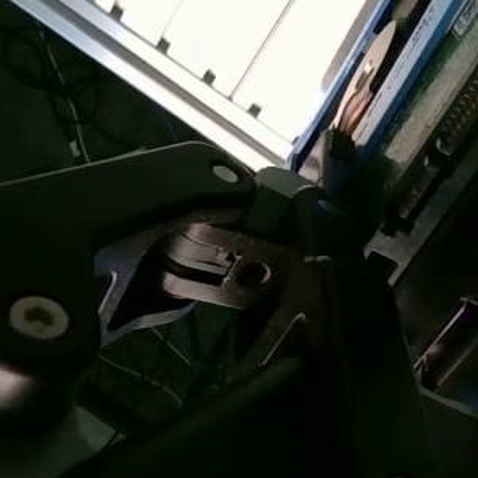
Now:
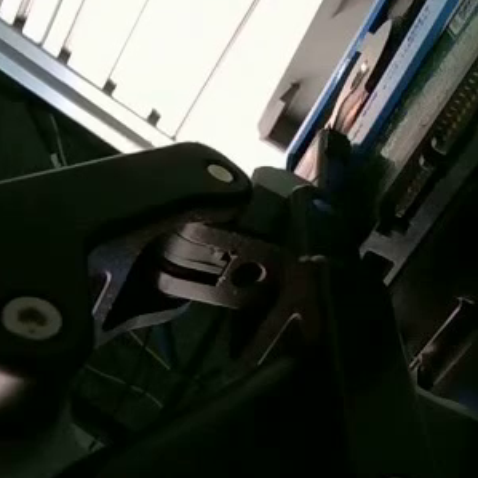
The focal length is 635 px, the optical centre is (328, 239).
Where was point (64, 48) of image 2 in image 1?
[117, 5]
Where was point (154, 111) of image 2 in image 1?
[209, 71]
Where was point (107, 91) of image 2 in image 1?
[162, 49]
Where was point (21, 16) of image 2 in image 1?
out of view
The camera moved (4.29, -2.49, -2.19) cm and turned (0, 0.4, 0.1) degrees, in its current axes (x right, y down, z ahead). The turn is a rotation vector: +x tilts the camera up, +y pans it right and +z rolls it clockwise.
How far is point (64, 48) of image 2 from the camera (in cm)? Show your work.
In image 1: (117, 5)
Lens distortion: small
With the camera's turn undone = (117, 5) rotated by (0, -0.4, -0.1) degrees = (112, 5)
Disparity in x = 112 − 64 = 48 px
Pixels from centre = 112 − 328 = -216 px
Depth = (focal length × move right − pixels from centre × move ahead) ÷ disparity = (635 × 4.29 − (-216) × (-2.19)) ÷ 48 = (2724.15 − 473.04) ÷ 48 = 2251.11 ÷ 48 = 46.9 cm
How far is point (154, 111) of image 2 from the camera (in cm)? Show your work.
In image 1: (209, 71)
Lens distortion: small
With the camera's turn undone = (209, 71) rotated by (0, -0.4, -0.1) degrees = (204, 71)
Disparity in x = 204 − 154 = 50 px
Pixels from centre = 204 − 328 = -124 px
Depth = (focal length × move right − pixels from centre × move ahead) ÷ disparity = (635 × 4.29 − (-124) × (-2.19)) ÷ 50 = (2724.15 − 271.56) ÷ 50 = 2452.59 ÷ 50 = 49.1 cm
